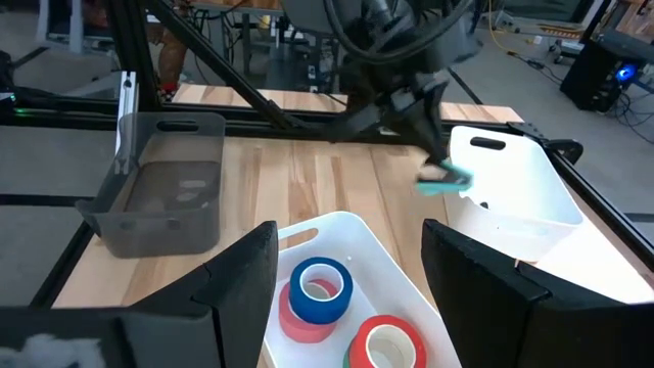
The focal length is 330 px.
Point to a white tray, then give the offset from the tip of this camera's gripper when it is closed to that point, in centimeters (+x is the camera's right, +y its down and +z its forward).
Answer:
(360, 230), offset (2.6, 3.1, 24.0)

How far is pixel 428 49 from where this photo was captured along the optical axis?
27.1cm

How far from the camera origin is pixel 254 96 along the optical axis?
542 mm

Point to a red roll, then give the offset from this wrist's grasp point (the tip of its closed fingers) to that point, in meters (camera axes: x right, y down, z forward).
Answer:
[389,343], offset (0.045, 0.119, 0.175)

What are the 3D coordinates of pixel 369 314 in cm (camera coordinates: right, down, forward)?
(4.7, 13.8, 35.1)

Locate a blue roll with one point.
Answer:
[319, 284]

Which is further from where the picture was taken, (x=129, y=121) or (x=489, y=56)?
(x=489, y=56)

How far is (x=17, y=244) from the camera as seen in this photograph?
375mm

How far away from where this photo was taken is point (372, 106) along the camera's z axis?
286 millimetres

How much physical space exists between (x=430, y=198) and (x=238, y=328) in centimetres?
47.8

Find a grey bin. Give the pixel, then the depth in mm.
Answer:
(168,194), 459 mm

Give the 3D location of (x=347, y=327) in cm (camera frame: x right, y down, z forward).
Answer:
(2.3, 14.7, 33.7)

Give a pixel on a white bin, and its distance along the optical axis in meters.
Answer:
(516, 189), 0.524 meters

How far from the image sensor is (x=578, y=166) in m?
2.242

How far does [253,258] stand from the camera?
79 mm

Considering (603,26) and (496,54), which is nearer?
(603,26)

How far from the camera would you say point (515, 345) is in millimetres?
63

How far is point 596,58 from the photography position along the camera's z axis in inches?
114.27

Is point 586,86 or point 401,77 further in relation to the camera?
point 586,86

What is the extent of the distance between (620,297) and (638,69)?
338.9 cm

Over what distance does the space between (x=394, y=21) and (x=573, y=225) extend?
30.9 centimetres

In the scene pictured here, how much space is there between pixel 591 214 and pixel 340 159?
411mm
